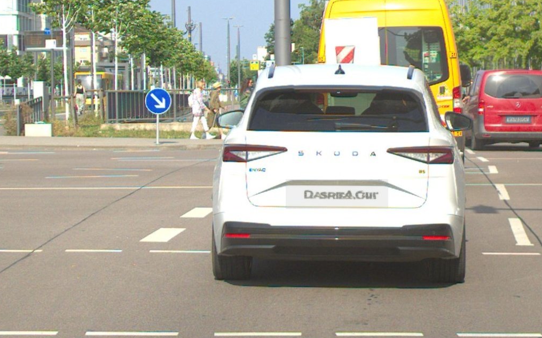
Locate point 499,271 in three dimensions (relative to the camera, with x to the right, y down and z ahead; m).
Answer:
(1.81, 0.80, 14.48)

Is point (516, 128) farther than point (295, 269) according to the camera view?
Yes

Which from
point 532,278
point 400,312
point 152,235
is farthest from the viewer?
point 152,235

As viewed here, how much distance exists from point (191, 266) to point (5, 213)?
5.80 metres

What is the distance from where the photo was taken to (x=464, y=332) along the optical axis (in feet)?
36.0

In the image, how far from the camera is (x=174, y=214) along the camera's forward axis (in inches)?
788

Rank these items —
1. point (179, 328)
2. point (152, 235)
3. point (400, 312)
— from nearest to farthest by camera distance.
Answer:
1. point (179, 328)
2. point (400, 312)
3. point (152, 235)

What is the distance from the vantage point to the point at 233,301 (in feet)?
40.9

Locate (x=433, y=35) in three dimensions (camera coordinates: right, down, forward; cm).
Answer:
(207, -169, 2324)

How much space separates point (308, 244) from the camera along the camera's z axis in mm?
12048

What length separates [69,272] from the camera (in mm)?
14091

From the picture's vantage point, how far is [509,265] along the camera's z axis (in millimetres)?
14964

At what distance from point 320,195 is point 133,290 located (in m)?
1.70

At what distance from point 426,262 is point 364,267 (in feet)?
1.35

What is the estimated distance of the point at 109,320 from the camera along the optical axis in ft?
37.5

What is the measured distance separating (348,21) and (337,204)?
446 inches

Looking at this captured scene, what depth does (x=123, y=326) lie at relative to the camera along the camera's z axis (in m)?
11.1

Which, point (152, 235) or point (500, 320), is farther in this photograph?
point (152, 235)

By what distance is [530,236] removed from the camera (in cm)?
1769

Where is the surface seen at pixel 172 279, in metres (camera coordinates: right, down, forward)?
(-0.74, 0.82, 13.69)

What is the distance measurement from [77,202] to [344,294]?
958 centimetres

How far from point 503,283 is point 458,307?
1.56 metres

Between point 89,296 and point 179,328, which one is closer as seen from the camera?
point 179,328
